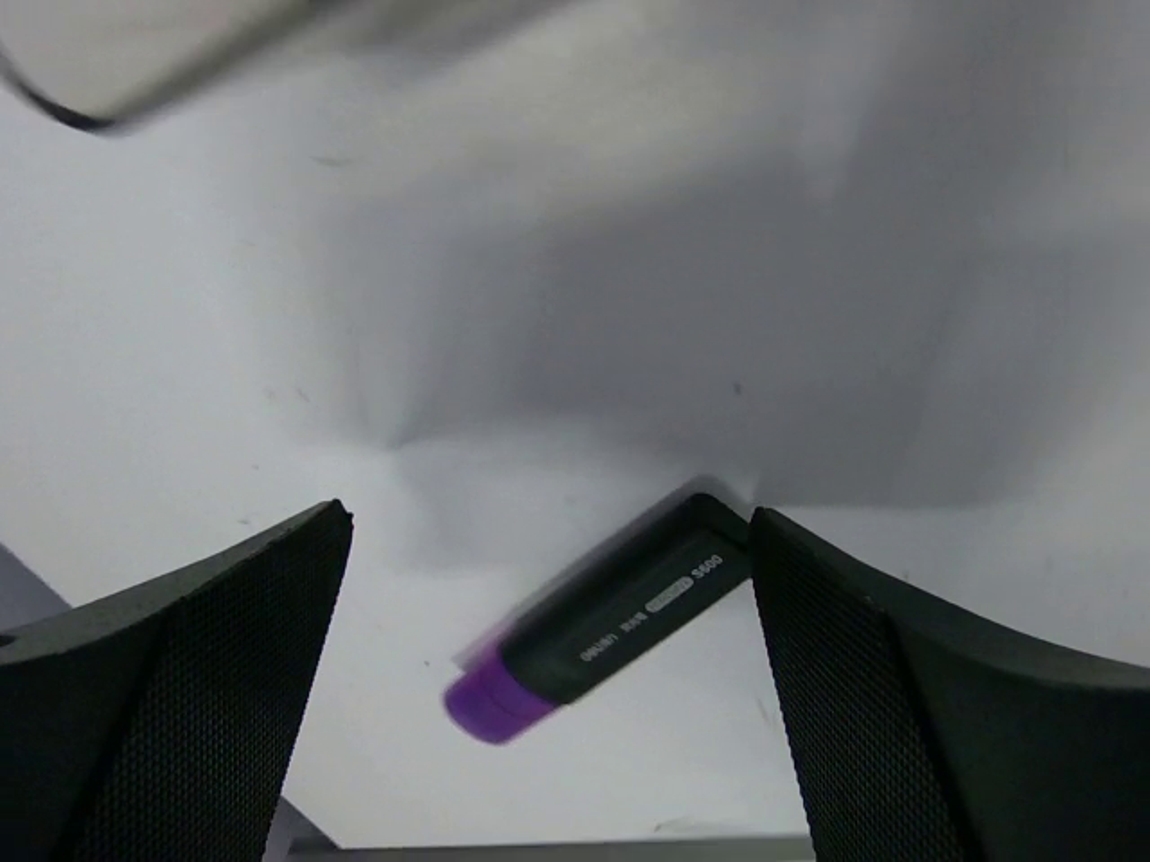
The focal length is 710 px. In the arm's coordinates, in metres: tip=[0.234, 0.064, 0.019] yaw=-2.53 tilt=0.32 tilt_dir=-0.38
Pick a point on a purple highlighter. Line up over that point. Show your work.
Purple highlighter: at (644, 591)
Going straight down, the gripper lands at: (559, 475)
Error right in the image ≈ 0.022 m
Error up in the image ≈ -0.025 m
Image right, in the arm's axes = (cos(yaw), sin(yaw)) = (cos(-2.53), sin(-2.53)) = (-0.819, -0.574)
Image up, in the arm's axes = (-sin(yaw), cos(yaw)) = (0.574, -0.819)
Move = error right × image right + error up × image up = 0.022 × (-0.819, -0.574) + (-0.025) × (0.574, -0.819) = (-0.032, 0.008) m
Goal = tip + move = (0.234, 0.064) + (-0.032, 0.008) = (0.202, 0.072) m
Distance to move = √((-0.032)² + 0.008²) = 0.033 m
Already lined up (within 0.02 m)? 0.033 ≥ 0.02, so no
